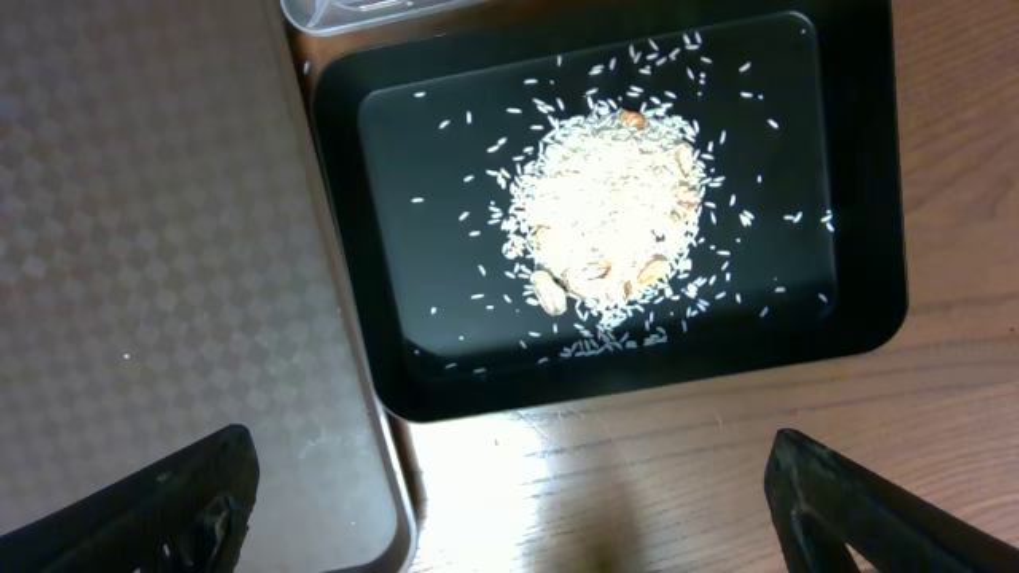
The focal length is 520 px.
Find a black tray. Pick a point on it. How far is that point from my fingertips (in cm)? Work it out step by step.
Where the fingertips would meet: at (503, 473), depth ≈ 9.5 cm
Black tray: at (815, 45), depth ≈ 26.9 cm
Forward = object depth − fingertip depth = 26.9 − 9.5 = 17.4 cm
Right of the fingertips ≈ 16.4 cm
Down from the fingertips ≈ -16.0 cm
Straight-line distance = √(forward² + right² + down²) = √(17.4² + 16.4² + (-16.0)²) = 28.8 cm
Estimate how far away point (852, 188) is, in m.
0.270
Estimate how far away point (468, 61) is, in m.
0.271
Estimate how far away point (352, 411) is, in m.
0.308
